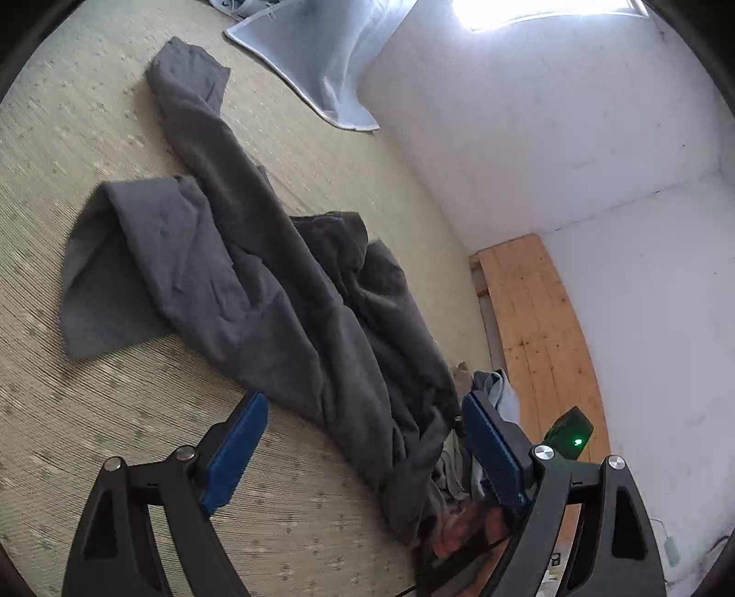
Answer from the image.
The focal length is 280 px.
Can you tell how far the spot at pixel (410, 241) is from the camera? (Unit: cm) -> Somewhere near 64.4 cm.
The spot at pixel (464, 268) and the spot at pixel (252, 213): which one is nearer to the camera? -> That's the spot at pixel (252, 213).
Quick one: depth of the spot at pixel (578, 349)? (Unit: cm) -> About 91.2 cm.
How much distance separates the camera from the spot at pixel (507, 170)? (Unit: cm) -> Maybe 103.6 cm.
Measure the spot at pixel (252, 213) to the spot at pixel (249, 428), straight line. (Unit: cm) -> Around 16.9 cm, point to point.
